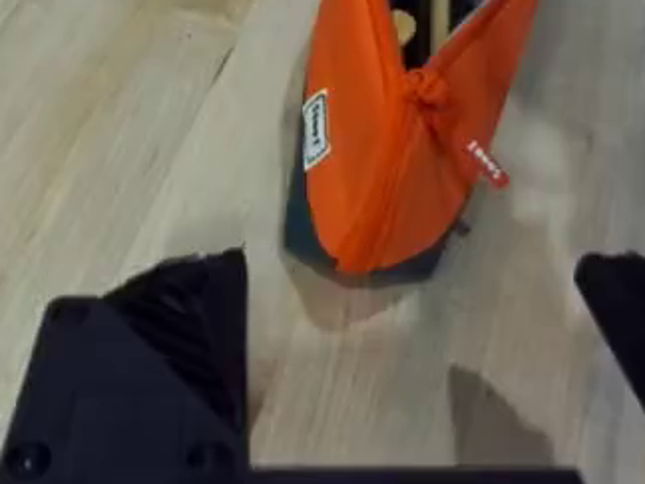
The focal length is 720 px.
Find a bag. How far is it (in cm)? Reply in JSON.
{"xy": [385, 130], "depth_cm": 29.9}
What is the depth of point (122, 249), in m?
0.37
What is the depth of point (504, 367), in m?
0.34
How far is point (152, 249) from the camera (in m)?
0.37
